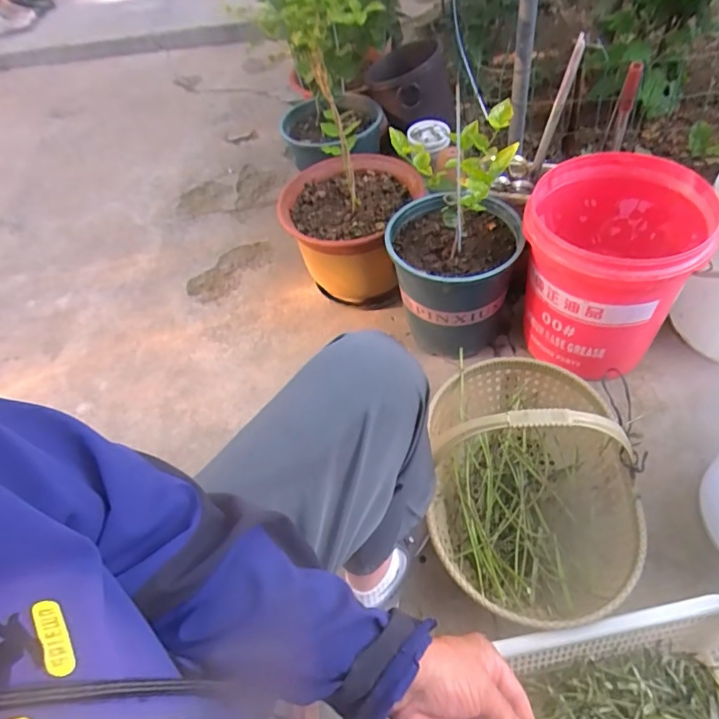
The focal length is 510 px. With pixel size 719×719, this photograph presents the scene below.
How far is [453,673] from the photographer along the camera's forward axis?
0.381 metres

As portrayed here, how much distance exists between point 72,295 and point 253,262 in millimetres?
501

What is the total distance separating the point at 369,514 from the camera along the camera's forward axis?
485 millimetres

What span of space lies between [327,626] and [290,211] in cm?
90.8

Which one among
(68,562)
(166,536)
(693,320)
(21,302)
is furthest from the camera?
(21,302)

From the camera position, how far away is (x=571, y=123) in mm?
1027

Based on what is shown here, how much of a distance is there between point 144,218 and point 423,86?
90.8 cm

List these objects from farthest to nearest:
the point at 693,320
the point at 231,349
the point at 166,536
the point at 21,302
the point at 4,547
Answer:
the point at 21,302, the point at 231,349, the point at 693,320, the point at 166,536, the point at 4,547

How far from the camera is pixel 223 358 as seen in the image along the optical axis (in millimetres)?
1154

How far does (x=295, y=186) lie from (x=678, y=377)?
901 mm

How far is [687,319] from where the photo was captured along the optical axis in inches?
38.61

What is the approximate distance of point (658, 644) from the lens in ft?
2.204

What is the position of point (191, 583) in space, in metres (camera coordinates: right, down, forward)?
(-0.106, 0.143, 0.332)

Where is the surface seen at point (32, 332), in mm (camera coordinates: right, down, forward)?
(-824, -68, 1335)

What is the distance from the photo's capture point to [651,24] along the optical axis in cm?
119.2

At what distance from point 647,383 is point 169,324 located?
1.086 meters

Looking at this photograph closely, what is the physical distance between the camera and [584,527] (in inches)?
30.37

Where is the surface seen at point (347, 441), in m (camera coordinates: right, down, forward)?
(-0.009, 0.070, 0.443)

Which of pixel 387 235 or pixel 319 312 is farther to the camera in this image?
pixel 319 312

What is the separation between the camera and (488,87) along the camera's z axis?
1.385m

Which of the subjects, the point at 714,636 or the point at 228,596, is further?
the point at 714,636

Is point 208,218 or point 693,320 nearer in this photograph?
point 693,320

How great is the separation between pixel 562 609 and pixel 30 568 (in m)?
0.702
